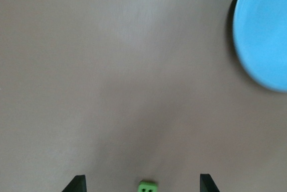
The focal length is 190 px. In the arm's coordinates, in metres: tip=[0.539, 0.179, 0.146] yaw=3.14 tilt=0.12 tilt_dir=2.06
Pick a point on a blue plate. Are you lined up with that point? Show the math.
Blue plate: at (277, 35)
Where the gripper would land: (142, 124)
Gap right in the image ~ 0.206 m
Gap up in the image ~ 0.132 m
Image right, in the arm's axes = (cos(yaw), sin(yaw)) = (cos(3.14), sin(3.14)) = (-1.000, 0.002)
Image up, in the arm's axes = (-sin(yaw), cos(yaw)) = (-0.002, -1.000)
Move = gap right * image right + gap up * image up = 0.206 * (-1.000, 0.002) + 0.132 * (-0.002, -1.000) = (-0.206, -0.132) m
Goal = tip + move = (0.539, 0.179) + (-0.206, -0.132) = (0.333, 0.047) m
Distance to move = sqrt((-0.206)**2 + (-0.132)**2) = 0.245 m
Lined up (within 0.02 m)? 0.245 >= 0.02, so no
